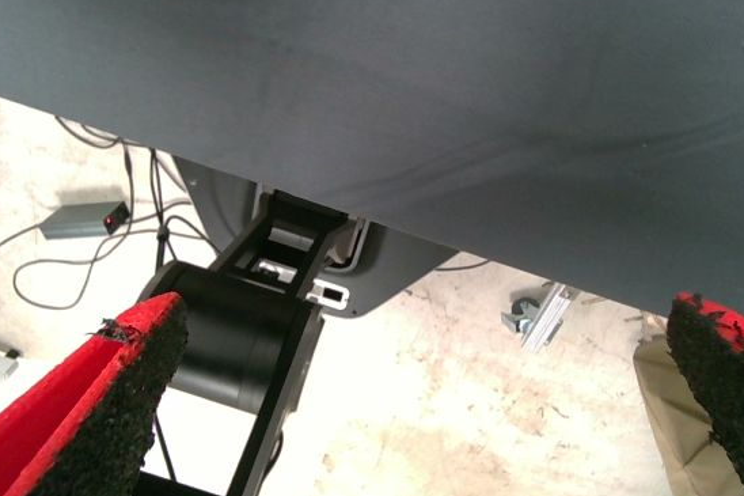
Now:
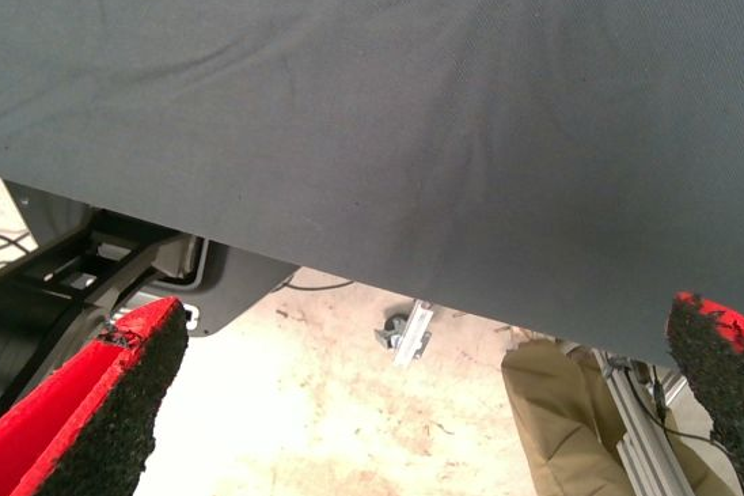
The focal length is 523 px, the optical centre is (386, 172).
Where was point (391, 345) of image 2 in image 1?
[520, 330]
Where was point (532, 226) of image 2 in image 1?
out of view
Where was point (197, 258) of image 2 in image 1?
[356, 243]
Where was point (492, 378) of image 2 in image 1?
[616, 367]
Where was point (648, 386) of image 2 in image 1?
out of view
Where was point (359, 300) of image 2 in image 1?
[486, 283]
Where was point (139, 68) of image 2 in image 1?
[609, 135]
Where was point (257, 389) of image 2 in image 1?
[375, 360]
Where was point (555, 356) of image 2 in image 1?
hidden
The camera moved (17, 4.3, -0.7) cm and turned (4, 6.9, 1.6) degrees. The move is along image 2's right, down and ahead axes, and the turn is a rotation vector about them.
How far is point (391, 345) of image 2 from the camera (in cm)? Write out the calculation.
In image 1: (520, 330)
Lens distortion: small
With the camera's turn undone = (520, 330) rotated by (-4, -6.9, -1.6) degrees = (462, 363)
Shift in x = 462 - 391 = 71 px
Pixels from centre = 462 - 386 = 76 px
Depth = (focal length * move right - pixels from centre * move ahead) / shift = (523 * 17 - 76 * (-0.7)) / 71 = (8891 - (-53.2)) / 71 = 8944.2 / 71 = 126.0 cm
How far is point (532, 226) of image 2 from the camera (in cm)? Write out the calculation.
In image 1: out of view, so can't triangulate
Estimated depth: about 25.1 cm
